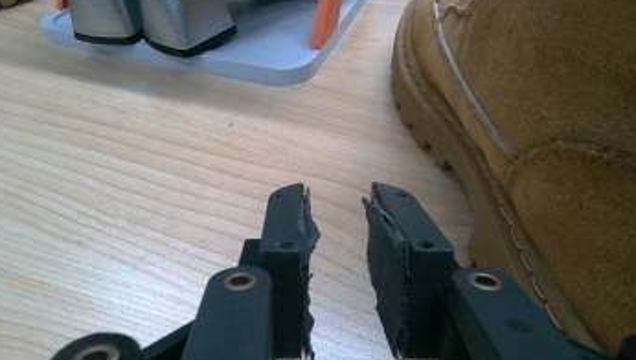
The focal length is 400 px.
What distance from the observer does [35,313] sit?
0.158m

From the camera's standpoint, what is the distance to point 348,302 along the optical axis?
0.527 feet

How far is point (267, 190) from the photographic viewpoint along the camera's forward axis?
0.203 metres

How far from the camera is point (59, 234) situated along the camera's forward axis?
186mm

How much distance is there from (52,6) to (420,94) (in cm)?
36.4

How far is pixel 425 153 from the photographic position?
219 mm

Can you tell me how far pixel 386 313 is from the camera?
8.8 centimetres

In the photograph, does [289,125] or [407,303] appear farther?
[289,125]

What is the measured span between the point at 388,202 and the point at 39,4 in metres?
0.432

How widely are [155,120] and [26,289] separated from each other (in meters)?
0.119

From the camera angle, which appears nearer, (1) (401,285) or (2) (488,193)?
(1) (401,285)

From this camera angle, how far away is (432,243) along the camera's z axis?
0.256 ft

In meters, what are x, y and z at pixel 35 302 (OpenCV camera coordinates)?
(-0.119, 0.052, 0.162)

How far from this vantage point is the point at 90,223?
19.1 cm

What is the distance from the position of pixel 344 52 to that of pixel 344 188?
13.4cm

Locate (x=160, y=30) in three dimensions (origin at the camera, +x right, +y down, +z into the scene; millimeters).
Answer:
(-105, -100, 265)

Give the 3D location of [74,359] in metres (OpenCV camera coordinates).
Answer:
(-0.033, 0.025, 0.052)

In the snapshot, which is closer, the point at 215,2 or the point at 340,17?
the point at 215,2

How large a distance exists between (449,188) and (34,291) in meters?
0.196

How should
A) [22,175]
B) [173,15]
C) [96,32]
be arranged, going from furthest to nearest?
[96,32], [173,15], [22,175]

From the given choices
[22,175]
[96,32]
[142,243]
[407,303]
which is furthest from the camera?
[96,32]

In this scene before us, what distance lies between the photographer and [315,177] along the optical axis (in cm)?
20.9

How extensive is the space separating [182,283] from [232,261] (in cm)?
2.3
